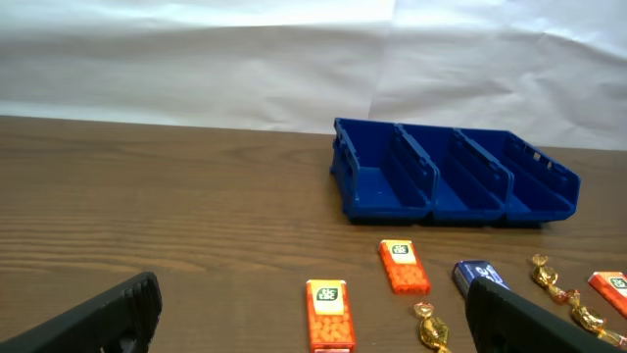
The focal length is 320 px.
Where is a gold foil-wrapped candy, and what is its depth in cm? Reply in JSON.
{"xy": [434, 328], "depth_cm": 27.1}
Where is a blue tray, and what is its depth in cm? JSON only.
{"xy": [418, 172], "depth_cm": 40.2}
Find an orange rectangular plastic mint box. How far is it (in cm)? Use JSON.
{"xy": [608, 282], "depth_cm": 33.6}
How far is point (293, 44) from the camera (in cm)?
53.5
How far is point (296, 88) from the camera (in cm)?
57.6
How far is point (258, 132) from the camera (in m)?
0.605
